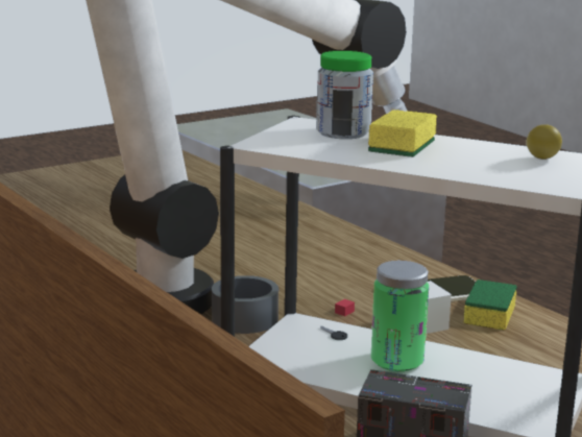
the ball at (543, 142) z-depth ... 1.1 m
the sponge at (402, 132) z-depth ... 1.2 m
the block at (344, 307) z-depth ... 1.5 m
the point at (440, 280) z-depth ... 1.6 m
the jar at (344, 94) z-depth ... 1.2 m
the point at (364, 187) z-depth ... 2.9 m
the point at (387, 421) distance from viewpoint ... 1.1 m
